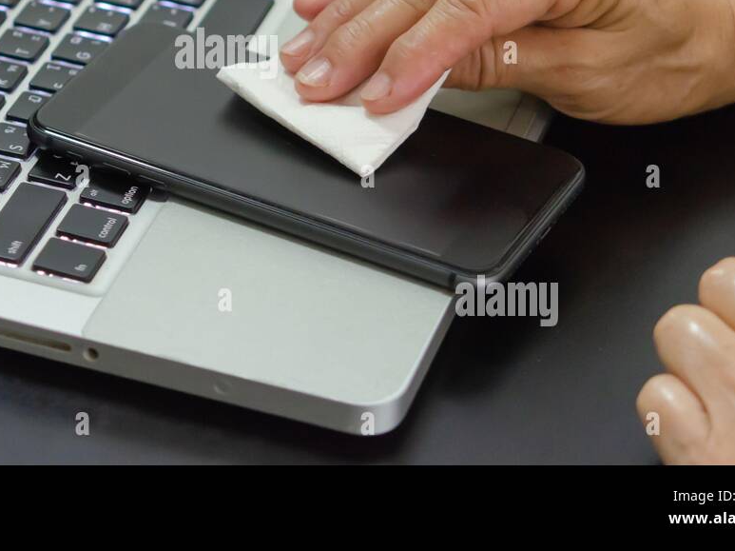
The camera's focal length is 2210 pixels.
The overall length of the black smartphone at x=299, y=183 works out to 160 millimetres.
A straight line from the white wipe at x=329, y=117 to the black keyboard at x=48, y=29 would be 120 millimetres long.
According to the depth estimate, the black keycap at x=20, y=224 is 683 millimetres from the camera.
